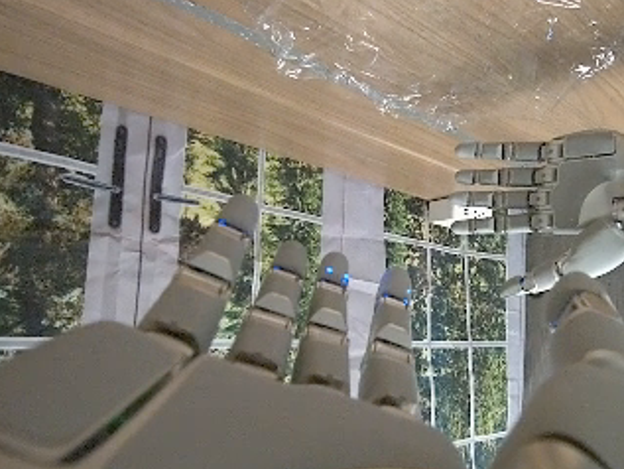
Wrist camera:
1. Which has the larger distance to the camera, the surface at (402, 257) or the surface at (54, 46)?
The surface at (402, 257)
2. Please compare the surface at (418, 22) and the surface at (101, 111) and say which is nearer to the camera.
The surface at (418, 22)
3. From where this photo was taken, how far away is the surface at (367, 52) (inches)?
About 17 inches
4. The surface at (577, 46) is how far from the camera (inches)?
About 15 inches
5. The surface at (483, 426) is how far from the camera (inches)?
About 36 inches
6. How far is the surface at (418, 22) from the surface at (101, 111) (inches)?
About 17 inches
